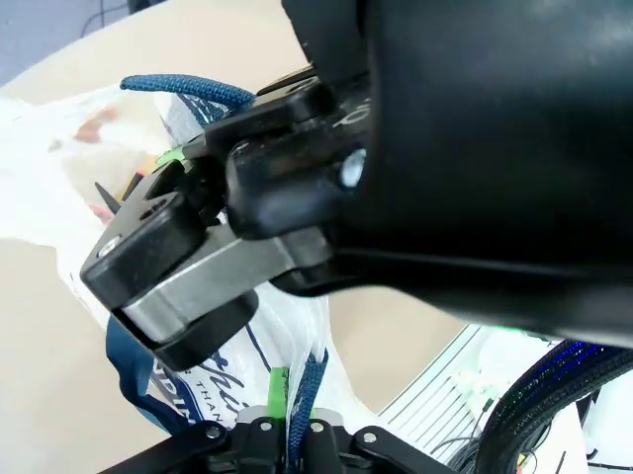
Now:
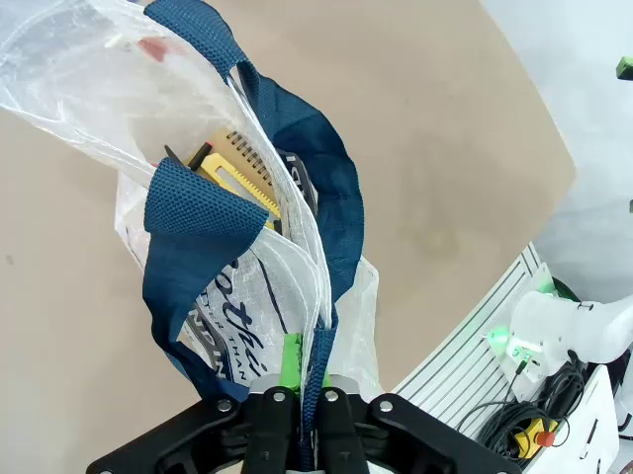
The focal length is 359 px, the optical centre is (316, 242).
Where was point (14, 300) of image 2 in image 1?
out of view
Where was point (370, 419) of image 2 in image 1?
on the gripper
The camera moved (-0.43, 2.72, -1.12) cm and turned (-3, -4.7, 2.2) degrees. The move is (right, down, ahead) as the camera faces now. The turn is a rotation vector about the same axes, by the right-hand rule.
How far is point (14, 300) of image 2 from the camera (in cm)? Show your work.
Match in image 1: out of view, so can't triangulate
Depth by eye ≈ 30.2 cm
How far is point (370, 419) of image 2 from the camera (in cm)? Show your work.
Match in image 1: it moves with the camera, so can't triangulate
Depth by eye ≈ 9.6 cm
